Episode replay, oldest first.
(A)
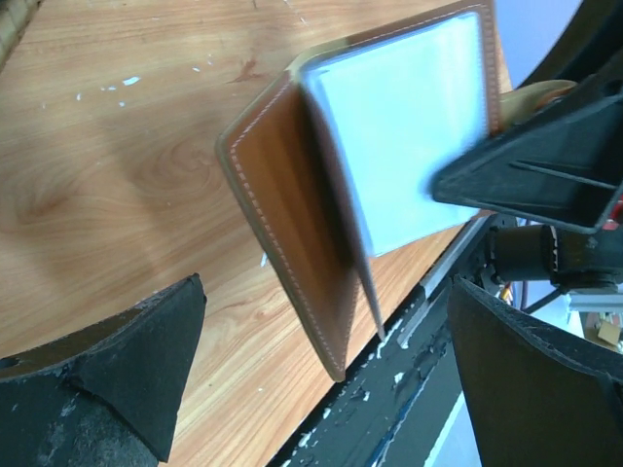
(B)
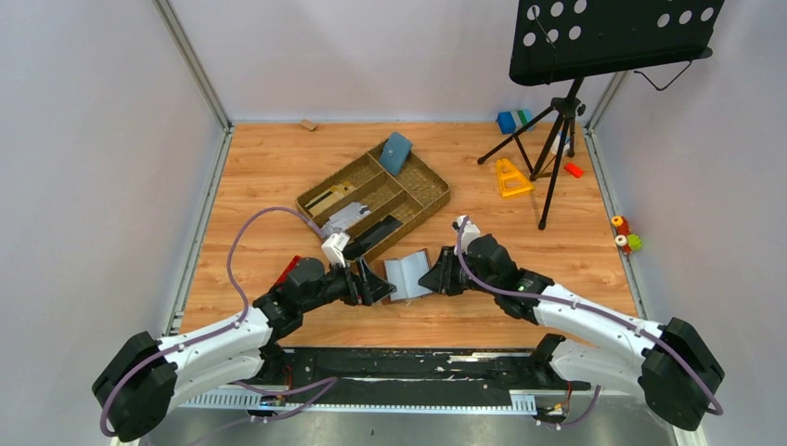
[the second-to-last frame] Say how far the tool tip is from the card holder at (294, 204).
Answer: 3.1 centimeters
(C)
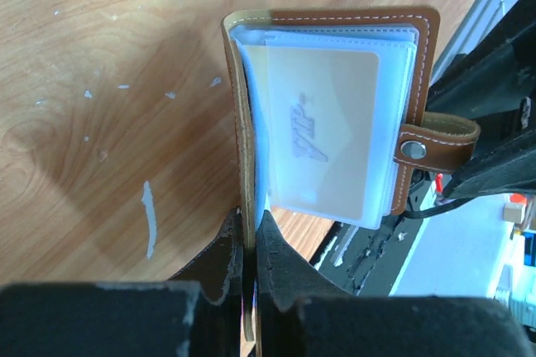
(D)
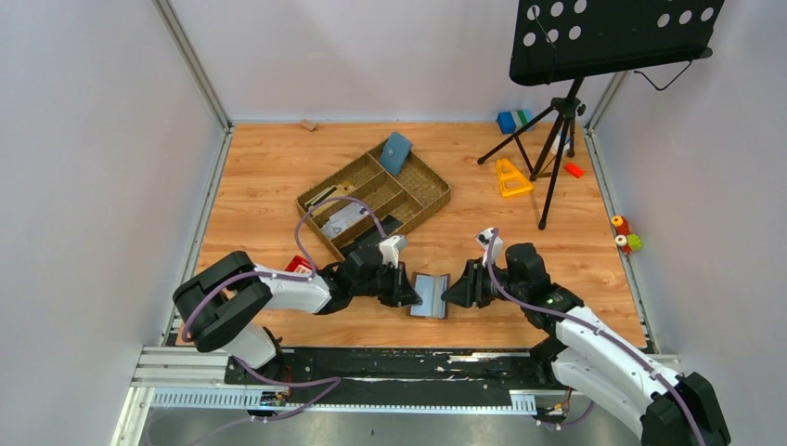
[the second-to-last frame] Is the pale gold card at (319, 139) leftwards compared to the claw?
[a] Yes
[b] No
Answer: b
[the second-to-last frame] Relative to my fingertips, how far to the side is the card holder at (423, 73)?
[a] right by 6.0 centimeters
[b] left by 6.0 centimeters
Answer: a
